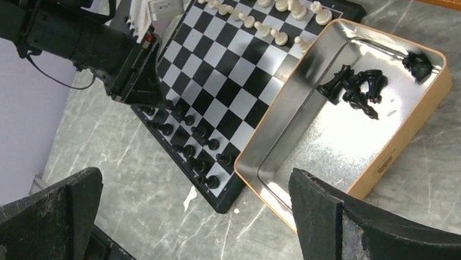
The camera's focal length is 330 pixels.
**Question:** How far are the tips of the gripper jaws from the shiny metal tray near [315, 136]?
(a) 0.052 metres
(b) 0.241 metres
(c) 0.144 metres
(d) 0.087 metres
**Answer:** b

**Question:** Give the horizontal offset in the image from the fingertips to the board near [224, 68].
(a) 0.028 metres to the left
(b) 0.028 metres to the right
**Answer:** b

**Question:** Approach-axis distance from fingertips to the board near [224, 68], please.
(a) 0.279 metres
(b) 0.453 metres
**Answer:** a

